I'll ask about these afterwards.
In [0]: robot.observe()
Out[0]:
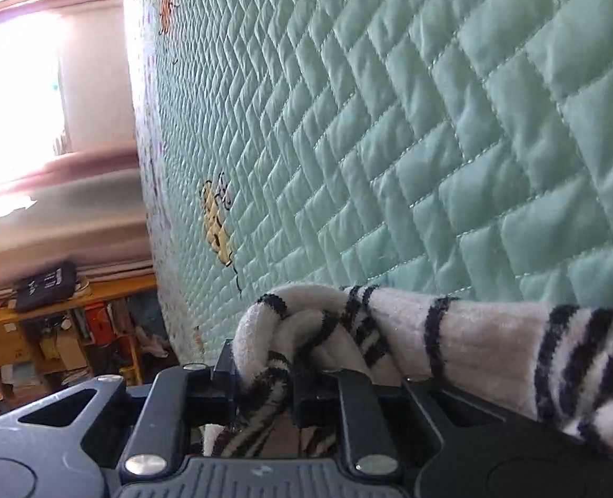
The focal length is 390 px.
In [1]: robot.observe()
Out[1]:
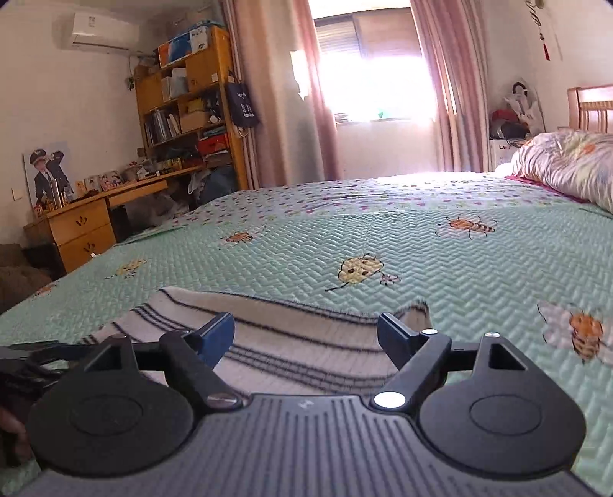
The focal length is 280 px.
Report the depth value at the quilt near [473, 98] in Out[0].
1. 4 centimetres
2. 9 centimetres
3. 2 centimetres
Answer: 2
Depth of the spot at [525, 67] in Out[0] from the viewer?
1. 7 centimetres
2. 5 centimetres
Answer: 1
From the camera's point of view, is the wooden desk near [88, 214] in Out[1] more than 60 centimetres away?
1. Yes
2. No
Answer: 1
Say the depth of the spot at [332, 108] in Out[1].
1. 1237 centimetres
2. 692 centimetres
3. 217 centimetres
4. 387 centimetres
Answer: 3
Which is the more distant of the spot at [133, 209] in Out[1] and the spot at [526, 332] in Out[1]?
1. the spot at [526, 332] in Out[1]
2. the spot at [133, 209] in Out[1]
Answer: 2
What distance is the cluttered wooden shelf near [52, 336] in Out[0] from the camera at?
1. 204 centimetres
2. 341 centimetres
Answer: 1
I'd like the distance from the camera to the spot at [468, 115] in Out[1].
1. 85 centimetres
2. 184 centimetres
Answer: 2
